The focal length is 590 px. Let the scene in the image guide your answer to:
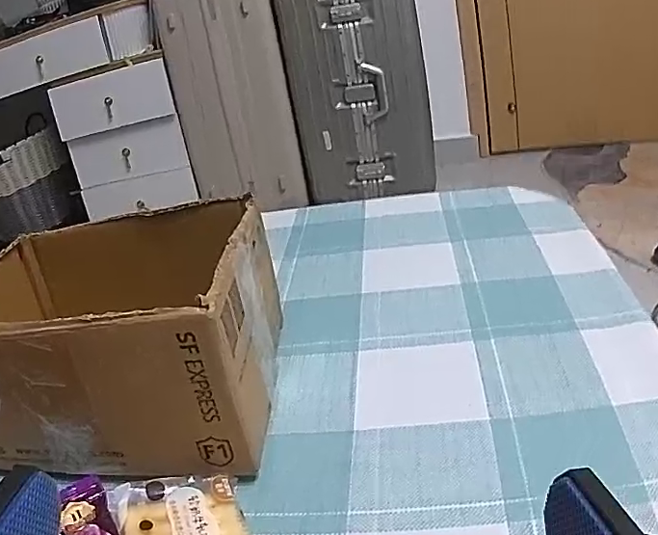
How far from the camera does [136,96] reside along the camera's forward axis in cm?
160.8

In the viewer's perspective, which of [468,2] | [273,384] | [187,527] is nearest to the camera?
[187,527]

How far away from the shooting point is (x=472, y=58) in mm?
2096

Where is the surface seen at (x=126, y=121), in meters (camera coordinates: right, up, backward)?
(-0.592, 0.438, -1.643)

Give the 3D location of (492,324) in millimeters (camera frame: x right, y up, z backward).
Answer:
(121, -41, -422)

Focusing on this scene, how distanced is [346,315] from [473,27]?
6.256 ft

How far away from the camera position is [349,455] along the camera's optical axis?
33.0 centimetres

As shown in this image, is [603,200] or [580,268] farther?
[603,200]

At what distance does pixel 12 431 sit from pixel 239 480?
14.7 centimetres

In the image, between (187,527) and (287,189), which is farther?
(287,189)

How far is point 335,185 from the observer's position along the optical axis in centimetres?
172.6

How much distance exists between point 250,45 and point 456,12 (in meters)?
0.890

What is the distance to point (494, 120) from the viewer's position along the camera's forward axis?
86.74 inches

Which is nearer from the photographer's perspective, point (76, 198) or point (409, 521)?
point (409, 521)

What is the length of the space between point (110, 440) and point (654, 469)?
0.307 metres

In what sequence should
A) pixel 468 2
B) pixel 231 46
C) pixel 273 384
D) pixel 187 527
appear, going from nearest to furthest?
pixel 187 527
pixel 273 384
pixel 231 46
pixel 468 2

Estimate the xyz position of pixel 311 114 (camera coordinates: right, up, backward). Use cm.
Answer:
(-4.6, 43.2, -162.9)

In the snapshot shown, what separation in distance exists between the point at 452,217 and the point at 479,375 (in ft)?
0.845

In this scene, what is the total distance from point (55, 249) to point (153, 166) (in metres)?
1.342

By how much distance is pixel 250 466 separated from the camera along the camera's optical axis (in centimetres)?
31.5

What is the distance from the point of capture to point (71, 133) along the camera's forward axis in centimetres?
165.3

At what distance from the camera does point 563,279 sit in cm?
46.0

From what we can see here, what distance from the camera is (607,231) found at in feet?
5.046
